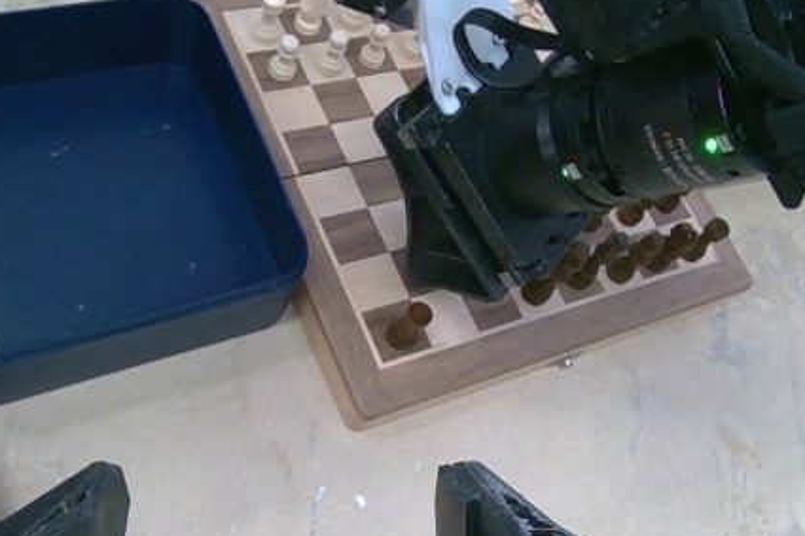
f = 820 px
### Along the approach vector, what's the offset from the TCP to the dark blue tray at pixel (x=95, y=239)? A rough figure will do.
approx. 256 mm

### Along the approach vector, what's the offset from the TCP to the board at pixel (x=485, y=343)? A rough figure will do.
approx. 221 mm

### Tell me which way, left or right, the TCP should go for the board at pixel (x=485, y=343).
right

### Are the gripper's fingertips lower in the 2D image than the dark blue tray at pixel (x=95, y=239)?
yes

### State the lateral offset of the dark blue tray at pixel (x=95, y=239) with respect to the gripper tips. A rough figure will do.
left by 121 mm

